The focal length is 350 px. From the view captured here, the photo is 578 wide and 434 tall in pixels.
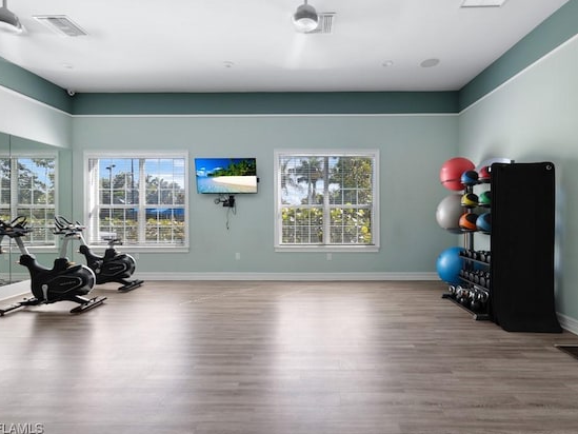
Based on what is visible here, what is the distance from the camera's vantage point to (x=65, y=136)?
252 inches

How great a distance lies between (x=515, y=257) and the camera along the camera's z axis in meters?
3.59

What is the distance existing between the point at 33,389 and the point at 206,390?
1.22 metres

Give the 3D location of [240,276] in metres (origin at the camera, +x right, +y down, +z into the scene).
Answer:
(-0.87, 1.08, 6.41)

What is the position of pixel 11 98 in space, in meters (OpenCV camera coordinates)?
(-4.01, -1.72, 5.30)

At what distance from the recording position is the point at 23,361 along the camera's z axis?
304cm

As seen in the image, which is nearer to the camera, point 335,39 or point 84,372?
point 84,372

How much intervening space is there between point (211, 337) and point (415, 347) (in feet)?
6.43

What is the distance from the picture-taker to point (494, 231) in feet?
12.0

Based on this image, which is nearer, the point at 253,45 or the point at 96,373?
the point at 96,373

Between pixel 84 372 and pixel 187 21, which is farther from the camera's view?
pixel 187 21

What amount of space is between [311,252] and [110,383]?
4158mm

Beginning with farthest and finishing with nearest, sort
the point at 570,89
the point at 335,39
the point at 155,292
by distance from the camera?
the point at 155,292 > the point at 335,39 > the point at 570,89

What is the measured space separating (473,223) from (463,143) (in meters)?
2.18

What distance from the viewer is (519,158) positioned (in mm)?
4349

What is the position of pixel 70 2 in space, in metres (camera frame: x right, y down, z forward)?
(-2.23, -2.19, 3.70)

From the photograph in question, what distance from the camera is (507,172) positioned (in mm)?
3652

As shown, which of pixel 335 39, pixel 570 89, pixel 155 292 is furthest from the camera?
pixel 155 292

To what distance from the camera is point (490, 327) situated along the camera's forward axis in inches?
144

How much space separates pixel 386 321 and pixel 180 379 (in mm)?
2298

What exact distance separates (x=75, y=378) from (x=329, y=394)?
189cm

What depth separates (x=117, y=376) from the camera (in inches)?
107

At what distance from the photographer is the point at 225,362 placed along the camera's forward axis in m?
2.91
